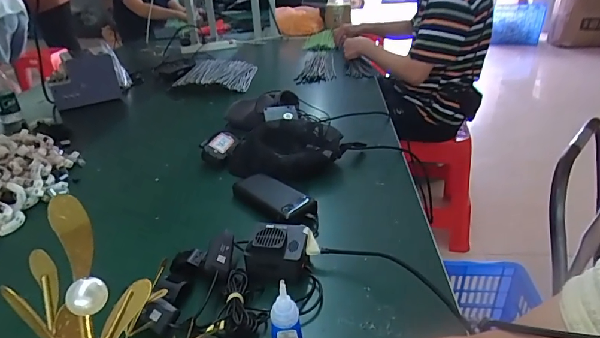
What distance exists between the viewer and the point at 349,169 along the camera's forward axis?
80.5 centimetres

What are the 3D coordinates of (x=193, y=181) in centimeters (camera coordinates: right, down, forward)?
(-21.4, 2.5, 78.0)

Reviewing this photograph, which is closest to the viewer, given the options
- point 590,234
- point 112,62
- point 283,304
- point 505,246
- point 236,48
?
point 283,304

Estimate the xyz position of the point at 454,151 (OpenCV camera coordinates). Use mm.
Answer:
(601, -66, 1510)

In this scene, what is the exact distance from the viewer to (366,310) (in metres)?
0.48

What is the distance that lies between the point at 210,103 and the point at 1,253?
64.7 centimetres

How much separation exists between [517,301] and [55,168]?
113.5 centimetres

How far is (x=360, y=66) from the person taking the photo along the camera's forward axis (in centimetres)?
134.1

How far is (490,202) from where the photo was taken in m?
1.74

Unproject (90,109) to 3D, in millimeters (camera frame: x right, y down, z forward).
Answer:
(-625, -178, 1162)

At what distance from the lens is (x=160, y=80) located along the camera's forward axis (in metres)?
1.33

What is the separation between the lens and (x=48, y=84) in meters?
1.10

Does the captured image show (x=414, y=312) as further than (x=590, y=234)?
No

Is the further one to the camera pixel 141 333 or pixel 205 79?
pixel 205 79

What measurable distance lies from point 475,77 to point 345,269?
1.07m

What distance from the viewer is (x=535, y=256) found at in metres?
1.53

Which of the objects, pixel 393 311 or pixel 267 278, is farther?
pixel 267 278

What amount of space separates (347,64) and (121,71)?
0.77m

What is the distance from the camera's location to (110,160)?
2.676 feet

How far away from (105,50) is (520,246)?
1.66 m

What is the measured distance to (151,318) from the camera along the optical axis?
438 mm

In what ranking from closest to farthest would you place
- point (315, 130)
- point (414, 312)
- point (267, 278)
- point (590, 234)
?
1. point (414, 312)
2. point (267, 278)
3. point (315, 130)
4. point (590, 234)

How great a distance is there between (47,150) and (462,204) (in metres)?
1.47
